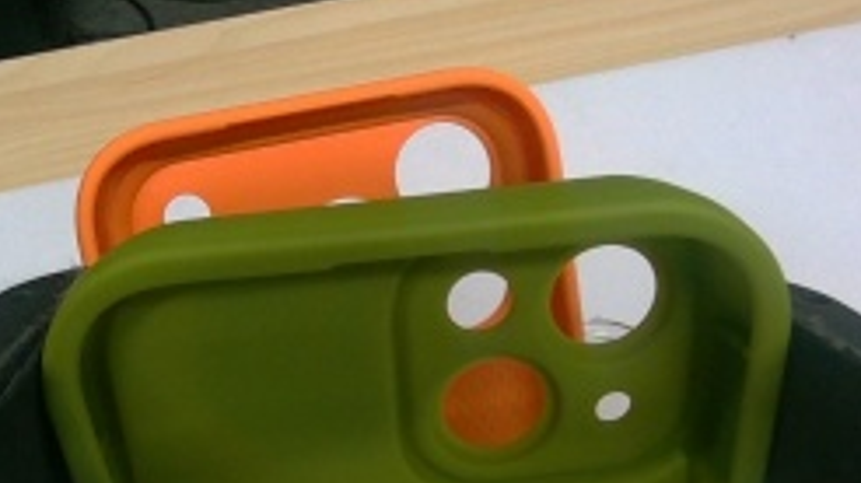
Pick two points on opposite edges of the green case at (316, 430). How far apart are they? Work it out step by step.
True size: about 7.3 cm
Endpoints: (61, 430), (768, 430)
Size in the image = 768 - 61 = 707 px
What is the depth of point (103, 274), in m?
0.07
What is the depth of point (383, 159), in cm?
11.8
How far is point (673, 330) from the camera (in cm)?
8.3
